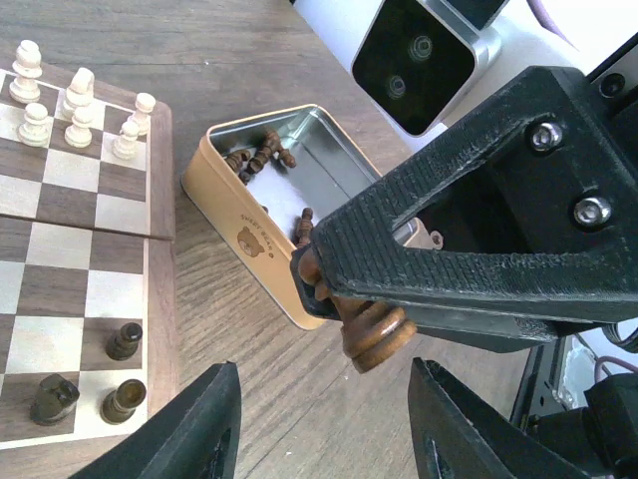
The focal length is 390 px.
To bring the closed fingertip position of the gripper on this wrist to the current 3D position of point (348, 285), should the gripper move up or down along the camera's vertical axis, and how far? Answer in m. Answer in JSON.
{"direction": "up", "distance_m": 0.027}

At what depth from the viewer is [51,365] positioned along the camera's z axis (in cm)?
19.6

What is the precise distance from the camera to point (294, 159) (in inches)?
16.68

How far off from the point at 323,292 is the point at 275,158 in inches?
14.42

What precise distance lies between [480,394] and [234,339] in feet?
0.961

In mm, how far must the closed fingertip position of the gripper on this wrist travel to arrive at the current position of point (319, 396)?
230

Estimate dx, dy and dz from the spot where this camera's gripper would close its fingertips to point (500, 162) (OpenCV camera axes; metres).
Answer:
(0.049, -0.057, 0.012)

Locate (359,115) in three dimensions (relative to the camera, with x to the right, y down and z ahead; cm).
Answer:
(5.8, -20.2, 61.9)

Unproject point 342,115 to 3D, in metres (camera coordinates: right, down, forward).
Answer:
(0.029, -0.191, 0.584)

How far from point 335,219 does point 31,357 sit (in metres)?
0.197

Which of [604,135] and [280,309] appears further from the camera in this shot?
[280,309]

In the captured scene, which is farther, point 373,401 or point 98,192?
point 373,401

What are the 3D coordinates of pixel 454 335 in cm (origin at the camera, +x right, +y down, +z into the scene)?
(3.5, 2.5, 10.4)

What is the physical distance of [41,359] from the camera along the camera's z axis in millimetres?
195

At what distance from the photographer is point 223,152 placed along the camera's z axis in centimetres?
37.7

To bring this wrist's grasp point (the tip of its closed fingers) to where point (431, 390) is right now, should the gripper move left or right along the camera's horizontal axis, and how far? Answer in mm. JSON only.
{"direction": "right", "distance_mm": 20}

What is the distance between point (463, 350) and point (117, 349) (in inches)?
14.65

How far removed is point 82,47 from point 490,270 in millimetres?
418

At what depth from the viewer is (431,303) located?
81mm

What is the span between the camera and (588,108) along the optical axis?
97 millimetres

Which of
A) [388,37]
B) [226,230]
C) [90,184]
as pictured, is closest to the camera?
[388,37]

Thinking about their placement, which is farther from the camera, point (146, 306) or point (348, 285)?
point (146, 306)

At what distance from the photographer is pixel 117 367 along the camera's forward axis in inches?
8.38

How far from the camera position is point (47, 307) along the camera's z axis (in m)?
0.208

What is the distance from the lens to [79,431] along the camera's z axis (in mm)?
189

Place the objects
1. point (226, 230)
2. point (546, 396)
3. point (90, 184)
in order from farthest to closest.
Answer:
point (546, 396), point (226, 230), point (90, 184)

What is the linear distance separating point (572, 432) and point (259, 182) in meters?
0.403
